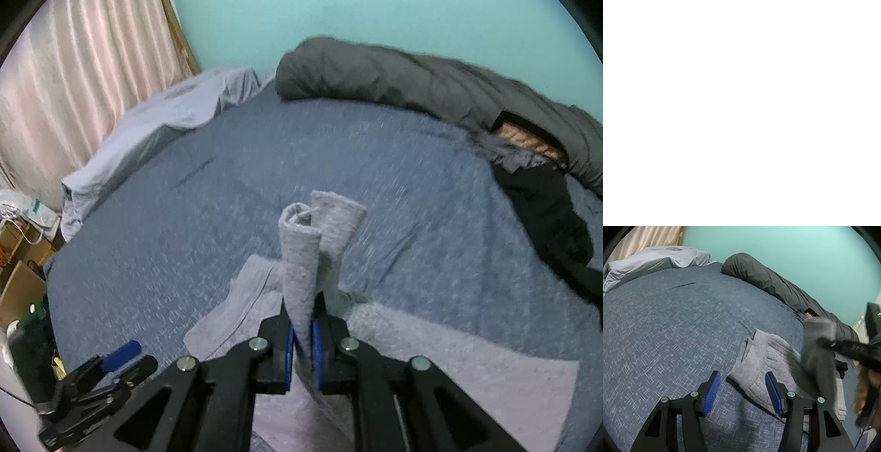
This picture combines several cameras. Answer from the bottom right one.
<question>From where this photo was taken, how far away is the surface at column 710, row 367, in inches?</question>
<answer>About 8.1 inches.</answer>
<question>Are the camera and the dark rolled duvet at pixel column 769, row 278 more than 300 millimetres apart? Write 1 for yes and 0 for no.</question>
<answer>1</answer>
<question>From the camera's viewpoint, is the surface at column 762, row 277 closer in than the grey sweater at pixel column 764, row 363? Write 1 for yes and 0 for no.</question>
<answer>0</answer>
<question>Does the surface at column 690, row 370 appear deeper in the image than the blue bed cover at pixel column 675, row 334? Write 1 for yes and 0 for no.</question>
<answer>0</answer>
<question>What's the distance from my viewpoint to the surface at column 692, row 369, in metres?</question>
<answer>About 0.184 metres.</answer>
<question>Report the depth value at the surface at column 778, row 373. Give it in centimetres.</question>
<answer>About 22.2 centimetres.</answer>
